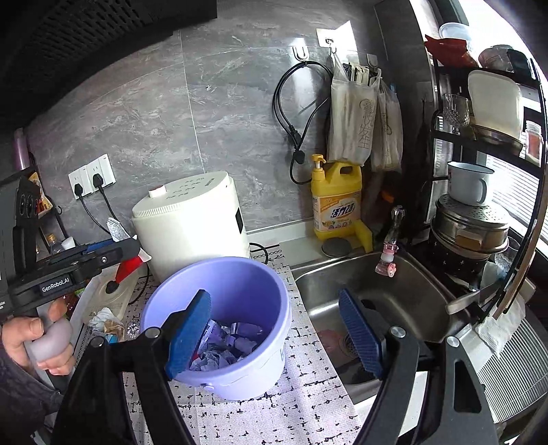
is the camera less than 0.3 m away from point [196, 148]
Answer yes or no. no
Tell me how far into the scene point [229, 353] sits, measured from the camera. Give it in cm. about 29.2 cm
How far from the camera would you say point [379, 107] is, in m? about 0.424 m
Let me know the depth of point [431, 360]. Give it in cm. about 5.6 cm
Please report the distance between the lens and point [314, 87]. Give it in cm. about 44.5 cm
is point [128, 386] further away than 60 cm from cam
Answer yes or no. no
